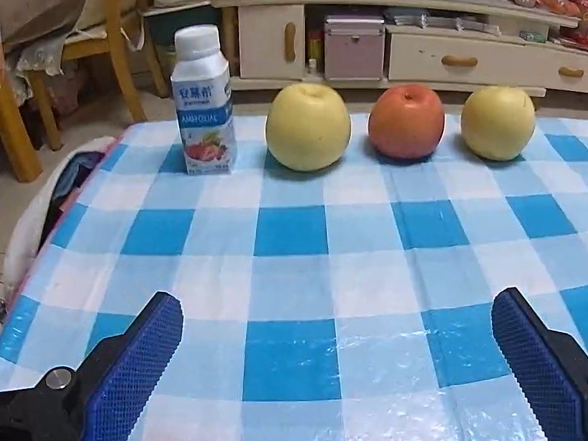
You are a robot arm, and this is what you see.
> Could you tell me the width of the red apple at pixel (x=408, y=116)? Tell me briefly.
Around 74 millimetres, I'd say.
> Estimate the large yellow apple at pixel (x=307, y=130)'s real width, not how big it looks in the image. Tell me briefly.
75 millimetres, roughly.
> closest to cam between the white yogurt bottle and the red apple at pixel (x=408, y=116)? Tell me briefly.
It looks like the white yogurt bottle is nearer.
